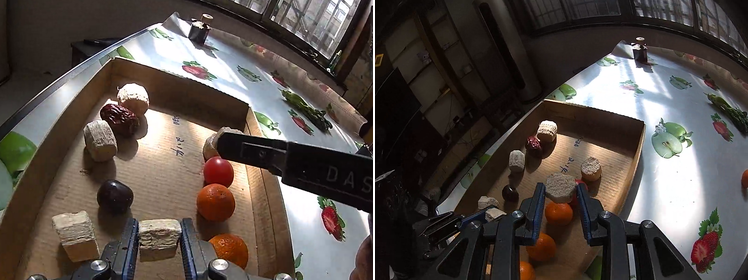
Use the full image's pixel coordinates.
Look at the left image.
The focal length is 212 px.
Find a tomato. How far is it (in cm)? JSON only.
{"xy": [218, 171], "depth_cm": 18.5}
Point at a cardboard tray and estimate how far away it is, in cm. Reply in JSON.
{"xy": [78, 110], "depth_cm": 19.1}
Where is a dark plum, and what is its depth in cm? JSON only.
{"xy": [114, 195], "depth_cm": 14.8}
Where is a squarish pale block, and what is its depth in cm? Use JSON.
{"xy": [159, 238], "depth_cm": 11.0}
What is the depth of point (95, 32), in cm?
119.9
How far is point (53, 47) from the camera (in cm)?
131.5
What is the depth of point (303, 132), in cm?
37.0
